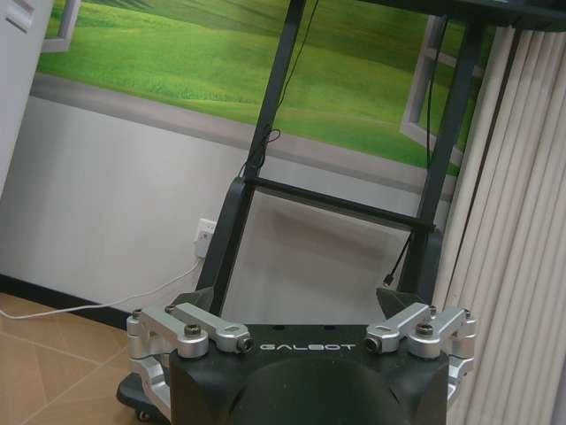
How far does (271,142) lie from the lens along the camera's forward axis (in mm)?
1147

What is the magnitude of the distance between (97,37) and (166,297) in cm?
93.0

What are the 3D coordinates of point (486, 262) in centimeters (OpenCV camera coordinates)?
(57.7, 13.1, 95.0)

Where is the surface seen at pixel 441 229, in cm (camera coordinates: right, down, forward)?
(51.7, 4.6, 109.0)

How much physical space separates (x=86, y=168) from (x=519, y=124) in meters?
1.362

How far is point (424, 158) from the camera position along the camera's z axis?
111.4 cm

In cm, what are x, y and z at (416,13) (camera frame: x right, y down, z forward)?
(45.1, -65.8, 112.0)

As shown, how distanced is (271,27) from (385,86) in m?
0.428

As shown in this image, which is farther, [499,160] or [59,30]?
[59,30]

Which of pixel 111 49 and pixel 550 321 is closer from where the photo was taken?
pixel 550 321

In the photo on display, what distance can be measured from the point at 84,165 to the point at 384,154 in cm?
101.6

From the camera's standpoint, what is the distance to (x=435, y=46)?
1115 millimetres

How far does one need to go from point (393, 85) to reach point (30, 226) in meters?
1.330

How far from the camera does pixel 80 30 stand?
1.197 meters

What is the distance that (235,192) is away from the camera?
904 millimetres

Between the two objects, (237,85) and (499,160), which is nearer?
(499,160)

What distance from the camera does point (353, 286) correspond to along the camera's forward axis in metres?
1.125

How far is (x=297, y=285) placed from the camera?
3.732 feet

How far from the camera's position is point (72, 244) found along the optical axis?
1192 millimetres

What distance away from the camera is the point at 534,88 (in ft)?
3.149

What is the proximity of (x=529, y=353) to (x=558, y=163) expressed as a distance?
530 millimetres
